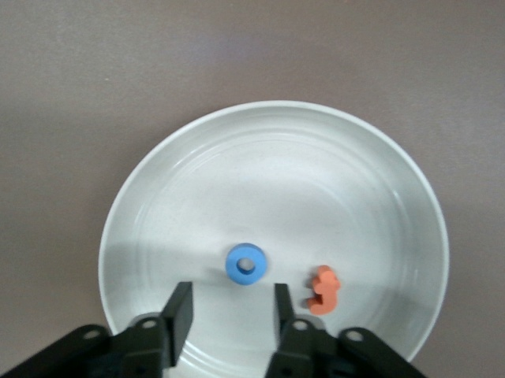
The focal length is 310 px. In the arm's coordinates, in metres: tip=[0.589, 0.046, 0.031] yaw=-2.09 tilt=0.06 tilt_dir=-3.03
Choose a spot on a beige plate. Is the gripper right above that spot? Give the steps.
Beige plate: at (379, 182)
Where the gripper would land: (235, 281)
Gap right in the picture ≈ 0.086 m
Gap up in the picture ≈ 0.061 m
Picture right, in the arm's axes = (cos(yaw), sin(yaw)) = (cos(-2.09), sin(-2.09)) = (-0.496, -0.868)
Picture up, in the arm's axes = (-sin(yaw), cos(yaw)) = (0.868, -0.496)
Move = gap right × picture right + gap up × picture up = 0.086 × (-0.496, -0.868) + 0.061 × (0.868, -0.496) = (0.010, -0.105) m
New position = tip + move = (0.589, 0.046) + (0.010, -0.105) = (0.599, -0.059) m
Length of the move = √(0.010² + (-0.105)²) = 0.105 m
Lined up (within 0.02 m)? 0.105 ≥ 0.02, so no
